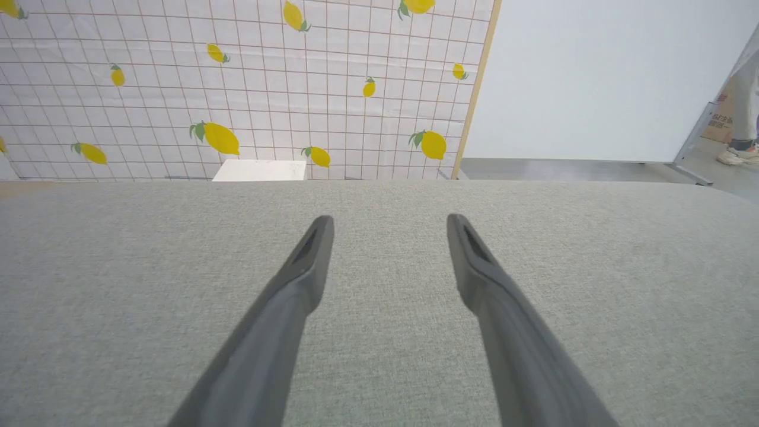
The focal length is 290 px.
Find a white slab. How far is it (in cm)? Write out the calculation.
Position in the image: (238, 169)
Endpoints: (219, 170), (305, 170)
Span in the image = 305 - 219 = 86 px
Physical span: about 22.4 cm
Distance = focal length * physical span / span in the image = 290 * 22.4 / 86 = 75.5 cm
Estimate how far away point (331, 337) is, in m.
0.175
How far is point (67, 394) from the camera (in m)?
0.138
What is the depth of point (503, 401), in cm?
6.3
